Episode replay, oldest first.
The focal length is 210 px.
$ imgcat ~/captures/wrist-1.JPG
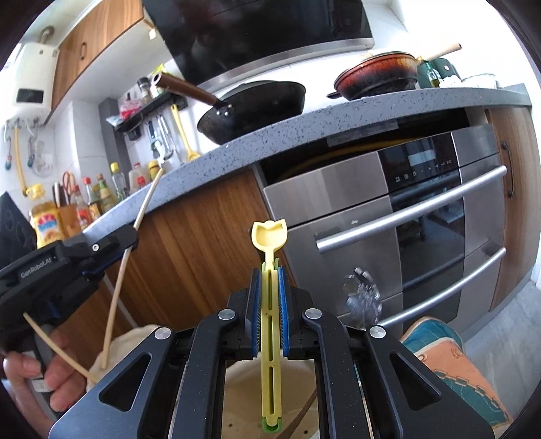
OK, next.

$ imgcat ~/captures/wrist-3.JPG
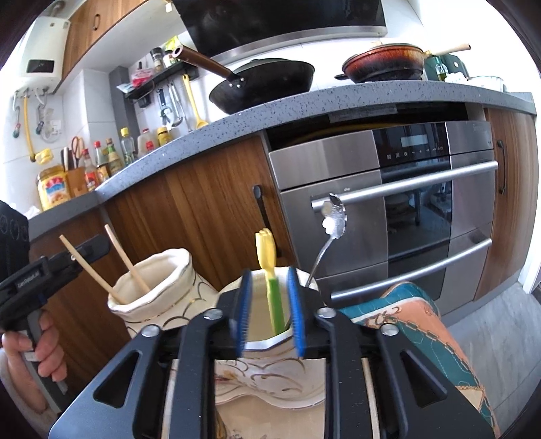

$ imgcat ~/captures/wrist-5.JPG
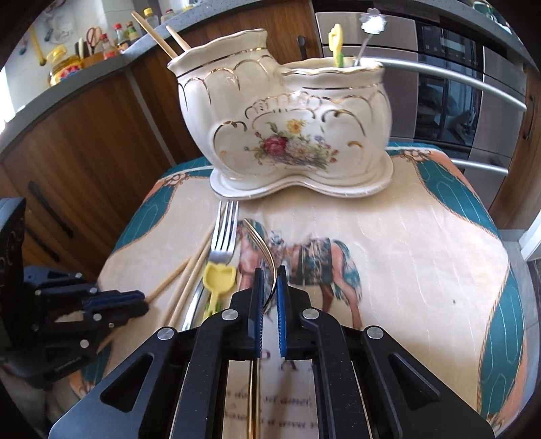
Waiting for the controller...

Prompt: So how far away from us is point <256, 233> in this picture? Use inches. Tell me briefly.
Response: Estimated at 7.0 inches.

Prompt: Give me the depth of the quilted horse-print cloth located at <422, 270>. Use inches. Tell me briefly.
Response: The depth is 4.7 inches.

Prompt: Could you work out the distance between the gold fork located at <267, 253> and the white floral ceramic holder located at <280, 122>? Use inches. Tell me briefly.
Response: They're about 3.9 inches apart.

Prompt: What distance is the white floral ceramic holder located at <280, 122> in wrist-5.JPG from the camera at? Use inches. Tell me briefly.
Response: Close to 5.3 inches.

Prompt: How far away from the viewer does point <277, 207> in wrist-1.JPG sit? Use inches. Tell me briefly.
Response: 13.1 inches or so.

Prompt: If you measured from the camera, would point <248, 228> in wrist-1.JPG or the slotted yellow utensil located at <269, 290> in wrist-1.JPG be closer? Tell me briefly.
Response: The slotted yellow utensil located at <269, 290> in wrist-1.JPG sits closer.

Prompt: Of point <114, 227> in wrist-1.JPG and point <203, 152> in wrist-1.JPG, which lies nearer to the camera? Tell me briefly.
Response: Point <114, 227> in wrist-1.JPG, by the look of it.

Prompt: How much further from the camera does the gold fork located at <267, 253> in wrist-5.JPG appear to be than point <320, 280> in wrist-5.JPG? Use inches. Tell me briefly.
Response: Roughly 0.9 inches.

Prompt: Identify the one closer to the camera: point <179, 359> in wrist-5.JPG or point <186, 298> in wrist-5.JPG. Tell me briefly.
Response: Point <179, 359> in wrist-5.JPG, I think.

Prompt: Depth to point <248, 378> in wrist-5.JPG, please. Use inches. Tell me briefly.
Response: The camera is 4.0 inches from point <248, 378> in wrist-5.JPG.

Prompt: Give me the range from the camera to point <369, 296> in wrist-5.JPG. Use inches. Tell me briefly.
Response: About 4.7 inches from the camera.

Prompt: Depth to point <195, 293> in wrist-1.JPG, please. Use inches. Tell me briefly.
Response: The camera is 15.4 inches from point <195, 293> in wrist-1.JPG.

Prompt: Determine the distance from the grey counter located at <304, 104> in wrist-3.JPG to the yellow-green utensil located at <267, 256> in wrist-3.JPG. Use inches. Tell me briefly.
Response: I get 10.8 inches.

